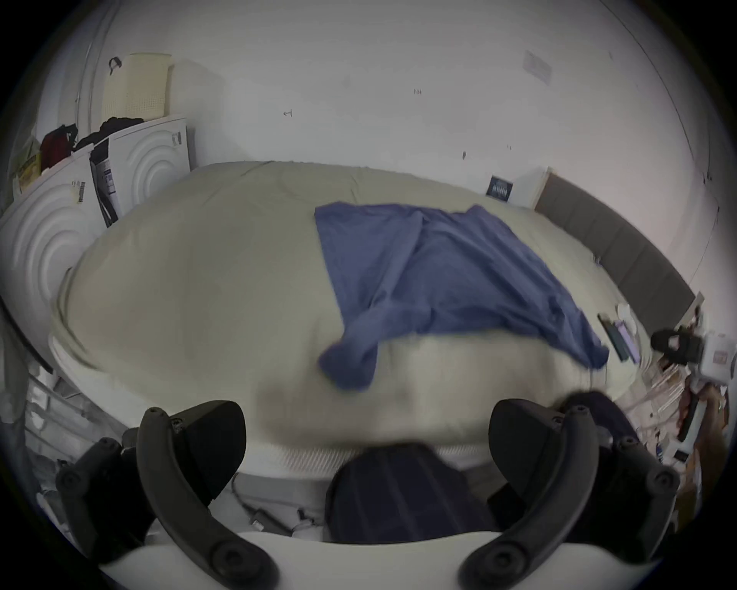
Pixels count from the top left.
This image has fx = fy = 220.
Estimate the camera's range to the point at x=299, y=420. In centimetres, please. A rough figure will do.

Roughly 19cm from the viewpoint.

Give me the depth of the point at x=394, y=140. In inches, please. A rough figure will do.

Roughly 37in from the viewpoint.

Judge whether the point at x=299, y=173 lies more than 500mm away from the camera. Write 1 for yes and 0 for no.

1

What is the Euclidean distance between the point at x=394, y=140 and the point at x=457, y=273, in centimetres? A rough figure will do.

My estimate is 96cm.

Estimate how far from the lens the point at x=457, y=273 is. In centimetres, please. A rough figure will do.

Roughly 38cm.

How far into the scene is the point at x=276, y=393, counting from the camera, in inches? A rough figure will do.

Its depth is about 8in.

